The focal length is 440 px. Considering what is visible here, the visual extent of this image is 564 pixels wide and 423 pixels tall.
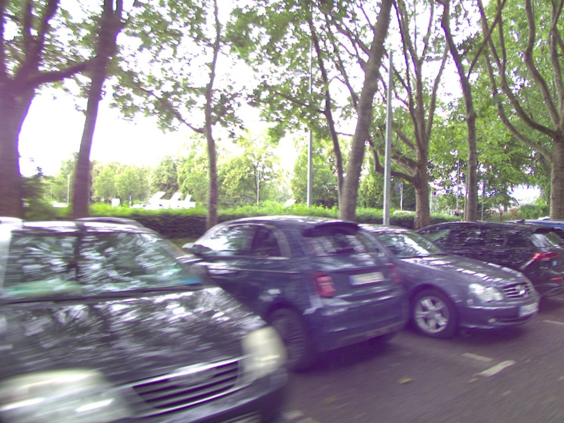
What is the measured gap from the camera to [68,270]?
4.90m

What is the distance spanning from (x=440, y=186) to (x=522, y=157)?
35.8 ft

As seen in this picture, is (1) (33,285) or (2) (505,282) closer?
(1) (33,285)

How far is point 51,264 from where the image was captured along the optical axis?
4.71 metres

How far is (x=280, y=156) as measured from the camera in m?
71.7

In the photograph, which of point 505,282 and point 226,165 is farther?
point 226,165

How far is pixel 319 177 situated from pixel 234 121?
34529mm

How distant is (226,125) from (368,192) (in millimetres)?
32603

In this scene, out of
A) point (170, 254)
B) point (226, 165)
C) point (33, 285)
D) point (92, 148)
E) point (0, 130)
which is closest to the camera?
point (170, 254)

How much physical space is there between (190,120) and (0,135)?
903 cm

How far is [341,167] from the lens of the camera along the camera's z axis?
2260 inches

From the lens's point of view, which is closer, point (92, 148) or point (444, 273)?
point (444, 273)

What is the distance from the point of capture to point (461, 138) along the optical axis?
2808 centimetres

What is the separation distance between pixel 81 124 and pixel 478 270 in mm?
5832

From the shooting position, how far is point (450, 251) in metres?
6.79

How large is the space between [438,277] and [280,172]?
2591 inches

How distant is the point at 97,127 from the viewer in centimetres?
656

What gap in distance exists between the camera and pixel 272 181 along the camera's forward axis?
7233 cm

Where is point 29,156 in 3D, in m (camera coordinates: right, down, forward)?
(-7.02, -1.47, 12.21)

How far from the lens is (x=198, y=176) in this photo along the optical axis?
72663mm

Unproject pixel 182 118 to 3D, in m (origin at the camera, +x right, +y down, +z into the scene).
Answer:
(-3.91, -3.50, 17.31)

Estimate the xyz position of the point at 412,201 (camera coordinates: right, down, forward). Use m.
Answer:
(13.21, -1.04, 44.87)

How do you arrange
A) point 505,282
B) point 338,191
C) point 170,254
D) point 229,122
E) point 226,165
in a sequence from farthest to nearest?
1. point 226,165
2. point 338,191
3. point 229,122
4. point 505,282
5. point 170,254
